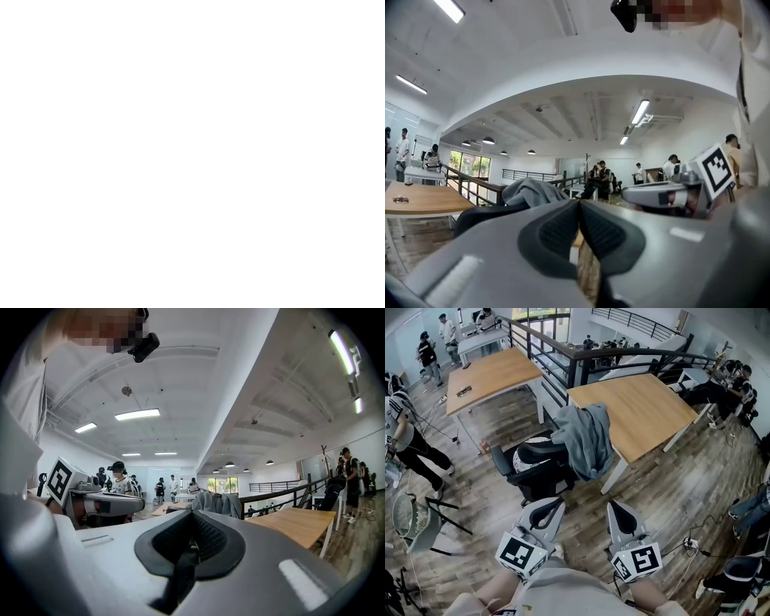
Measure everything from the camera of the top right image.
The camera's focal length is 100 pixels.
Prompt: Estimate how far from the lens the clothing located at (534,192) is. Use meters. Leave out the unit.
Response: 0.253

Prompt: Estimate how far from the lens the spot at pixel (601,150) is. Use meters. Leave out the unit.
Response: 5.772

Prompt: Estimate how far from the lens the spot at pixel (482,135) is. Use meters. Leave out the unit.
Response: 5.114

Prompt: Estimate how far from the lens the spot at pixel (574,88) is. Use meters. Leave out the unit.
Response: 1.038

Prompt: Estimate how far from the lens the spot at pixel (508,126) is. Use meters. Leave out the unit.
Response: 4.806

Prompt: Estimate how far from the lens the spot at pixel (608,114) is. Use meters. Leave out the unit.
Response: 3.732

